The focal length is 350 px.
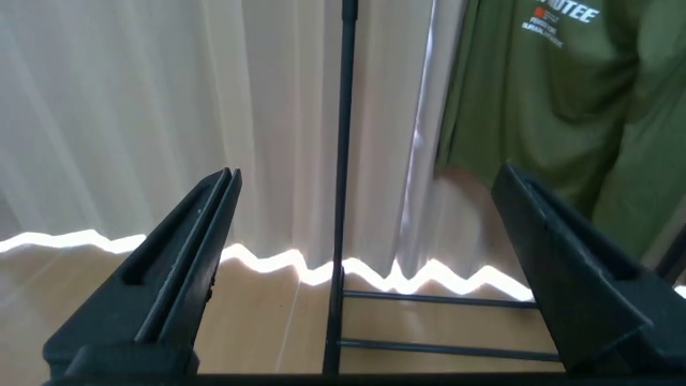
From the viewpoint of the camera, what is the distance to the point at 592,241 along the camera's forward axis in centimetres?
12.9

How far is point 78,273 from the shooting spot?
1.110m

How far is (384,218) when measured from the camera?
982mm

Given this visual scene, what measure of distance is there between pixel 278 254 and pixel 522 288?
74.7 centimetres

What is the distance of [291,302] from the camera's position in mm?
1029

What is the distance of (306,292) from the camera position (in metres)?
1.059

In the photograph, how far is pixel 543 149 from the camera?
62.9 centimetres

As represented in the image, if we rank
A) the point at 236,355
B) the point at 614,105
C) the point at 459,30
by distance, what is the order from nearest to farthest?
the point at 614,105
the point at 459,30
the point at 236,355

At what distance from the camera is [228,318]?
981 millimetres

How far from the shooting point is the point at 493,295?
103.3 centimetres

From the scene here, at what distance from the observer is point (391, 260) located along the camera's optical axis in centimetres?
104.6

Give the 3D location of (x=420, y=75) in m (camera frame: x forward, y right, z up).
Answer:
(0.766, 0.178, 0.248)

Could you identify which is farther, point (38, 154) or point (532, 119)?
point (38, 154)

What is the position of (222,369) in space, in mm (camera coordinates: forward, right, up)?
(864, -285, -442)

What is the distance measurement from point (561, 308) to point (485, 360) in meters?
0.893

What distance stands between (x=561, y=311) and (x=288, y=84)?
793mm

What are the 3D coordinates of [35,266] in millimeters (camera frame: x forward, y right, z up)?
(1134, -971, -248)

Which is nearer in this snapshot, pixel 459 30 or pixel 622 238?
pixel 622 238

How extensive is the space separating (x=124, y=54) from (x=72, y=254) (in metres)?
0.750

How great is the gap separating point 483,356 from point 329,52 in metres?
0.832

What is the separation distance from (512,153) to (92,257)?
1.283 m

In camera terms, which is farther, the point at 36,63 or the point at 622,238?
the point at 36,63

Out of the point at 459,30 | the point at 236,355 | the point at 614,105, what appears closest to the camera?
the point at 614,105
